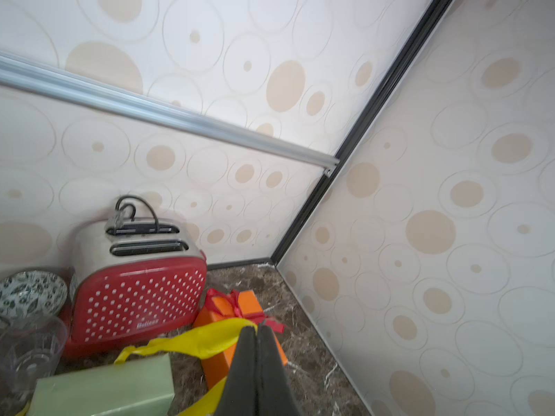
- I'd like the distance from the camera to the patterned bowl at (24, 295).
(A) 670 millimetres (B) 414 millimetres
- (B)
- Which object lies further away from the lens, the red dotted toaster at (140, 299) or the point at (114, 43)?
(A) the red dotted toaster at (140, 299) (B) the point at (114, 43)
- (A)
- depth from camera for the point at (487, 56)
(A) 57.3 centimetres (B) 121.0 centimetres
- (A)
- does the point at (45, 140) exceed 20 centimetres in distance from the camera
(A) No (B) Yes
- (B)
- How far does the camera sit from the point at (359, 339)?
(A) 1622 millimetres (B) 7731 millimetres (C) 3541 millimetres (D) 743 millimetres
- (D)
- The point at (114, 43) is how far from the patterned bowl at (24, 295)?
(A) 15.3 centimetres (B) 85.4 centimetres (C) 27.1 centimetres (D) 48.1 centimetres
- (D)
